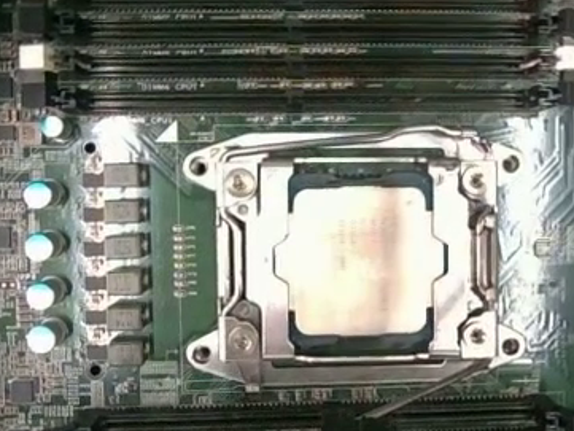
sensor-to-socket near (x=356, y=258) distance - 7.3 inches.
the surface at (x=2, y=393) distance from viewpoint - 7.7 inches.
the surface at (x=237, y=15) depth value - 7.5 inches.
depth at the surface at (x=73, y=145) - 7.6 inches.
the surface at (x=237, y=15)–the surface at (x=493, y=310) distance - 4.7 inches.
